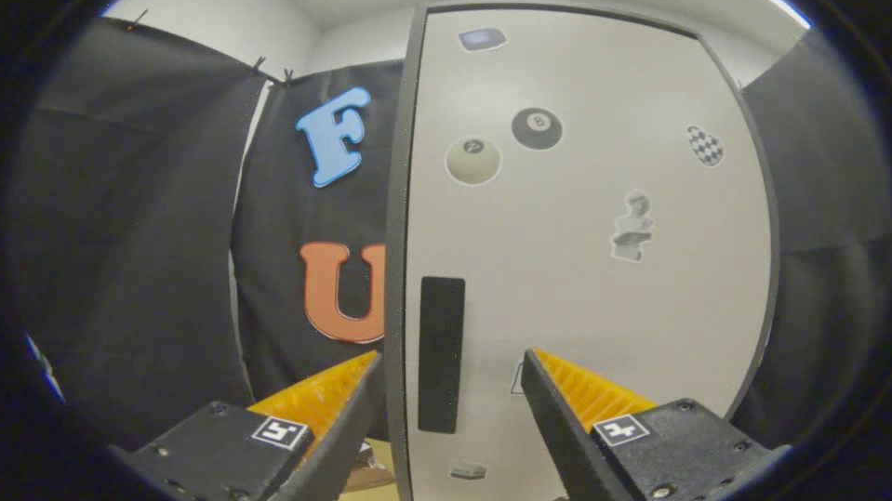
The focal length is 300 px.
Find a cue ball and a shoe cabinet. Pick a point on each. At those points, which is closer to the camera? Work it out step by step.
Cue ball: at (472, 159), depth ~ 24.0 cm
Shoe cabinet: at (585, 271), depth ~ 21.4 cm
Depths: 21.4 < 24.0
Answer: shoe cabinet
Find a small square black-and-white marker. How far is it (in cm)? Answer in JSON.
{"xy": [281, 432], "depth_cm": 6.3}
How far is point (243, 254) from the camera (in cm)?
85.9
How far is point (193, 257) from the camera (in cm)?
67.6
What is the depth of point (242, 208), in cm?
86.9
